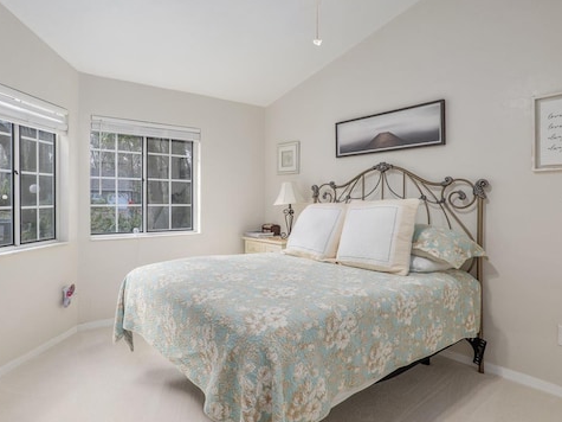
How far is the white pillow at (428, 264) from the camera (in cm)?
237.9
